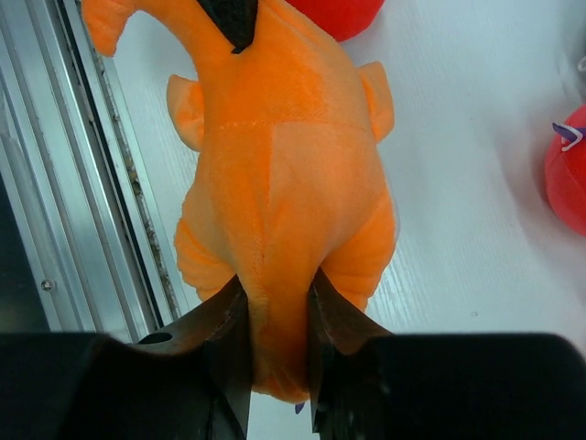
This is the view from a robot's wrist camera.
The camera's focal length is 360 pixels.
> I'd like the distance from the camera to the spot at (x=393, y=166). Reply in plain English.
About 31.1cm.
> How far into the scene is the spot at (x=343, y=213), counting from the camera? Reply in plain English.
12.7cm, roughly.
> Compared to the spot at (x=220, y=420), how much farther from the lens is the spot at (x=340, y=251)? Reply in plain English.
Just about 7.6cm.
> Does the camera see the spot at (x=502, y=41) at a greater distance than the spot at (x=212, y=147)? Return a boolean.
true
